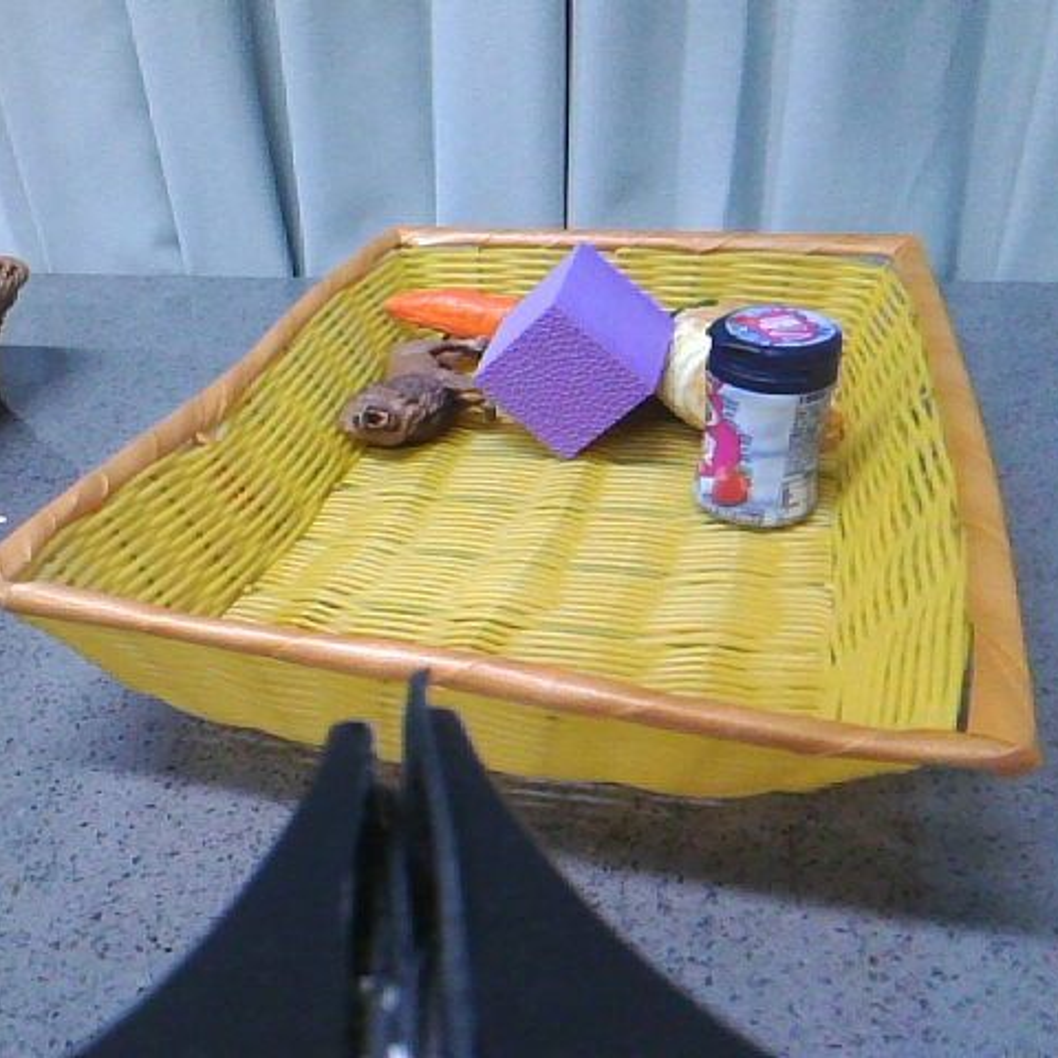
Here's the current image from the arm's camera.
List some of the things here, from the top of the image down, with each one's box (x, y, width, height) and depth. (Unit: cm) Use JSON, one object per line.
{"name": "purple cube", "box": [476, 242, 198, 216], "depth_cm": 46.3}
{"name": "orange toy carrot", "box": [386, 289, 134, 48], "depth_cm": 56.3}
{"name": "beige plastic toy", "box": [657, 300, 187, 152], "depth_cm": 47.9}
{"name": "jar with dark lid", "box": [697, 304, 145, 223], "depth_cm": 40.7}
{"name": "brown toy animal", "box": [339, 339, 148, 108], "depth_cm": 51.7}

